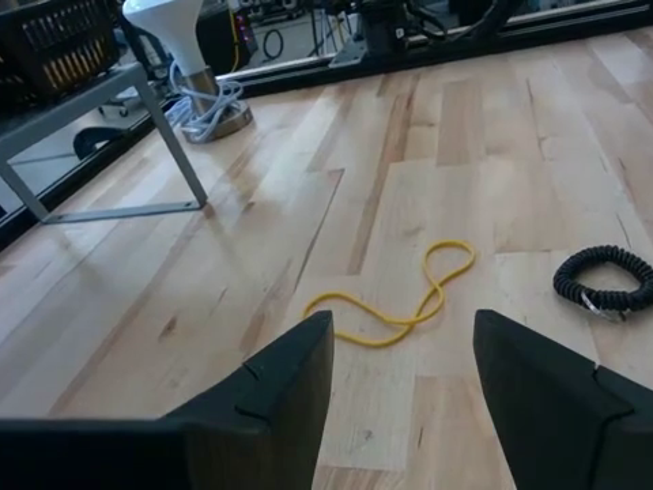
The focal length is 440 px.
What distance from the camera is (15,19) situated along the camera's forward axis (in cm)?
28.9

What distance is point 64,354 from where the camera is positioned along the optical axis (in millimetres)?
318

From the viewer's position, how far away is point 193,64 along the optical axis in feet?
1.895

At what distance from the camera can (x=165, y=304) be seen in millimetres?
334

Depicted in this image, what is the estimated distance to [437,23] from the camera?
0.622 m

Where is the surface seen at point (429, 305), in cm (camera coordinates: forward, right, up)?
(25.6, 6.1, -3.6)

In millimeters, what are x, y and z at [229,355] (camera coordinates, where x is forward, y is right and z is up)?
(272, -58, -67)

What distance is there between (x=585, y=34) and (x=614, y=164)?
0.339 meters

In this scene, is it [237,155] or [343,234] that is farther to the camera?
[237,155]

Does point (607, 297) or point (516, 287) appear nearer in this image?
point (607, 297)

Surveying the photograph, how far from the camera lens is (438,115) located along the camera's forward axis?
474 mm

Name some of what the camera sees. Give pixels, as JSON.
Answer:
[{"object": "yellow band", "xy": [411, 321]}]

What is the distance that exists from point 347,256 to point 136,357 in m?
0.154

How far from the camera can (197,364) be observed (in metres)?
0.274

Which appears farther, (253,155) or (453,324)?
(253,155)

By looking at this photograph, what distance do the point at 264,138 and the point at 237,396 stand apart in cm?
51.8

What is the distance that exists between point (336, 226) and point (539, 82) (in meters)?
0.308

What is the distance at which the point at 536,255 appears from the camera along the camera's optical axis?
26.3cm
